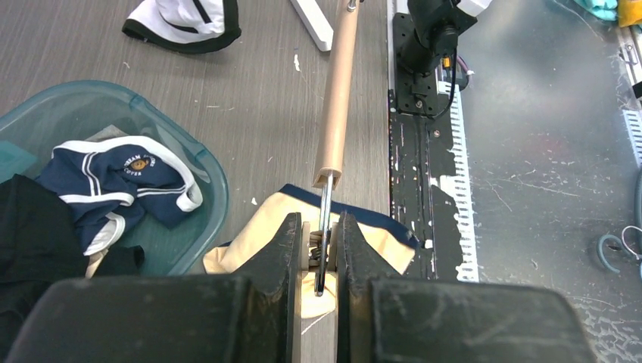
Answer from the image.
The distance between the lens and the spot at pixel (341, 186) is 0.47m.
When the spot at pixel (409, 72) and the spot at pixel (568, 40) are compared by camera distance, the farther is the spot at pixel (568, 40).
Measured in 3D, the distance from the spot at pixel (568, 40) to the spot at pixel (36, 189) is 0.89m.
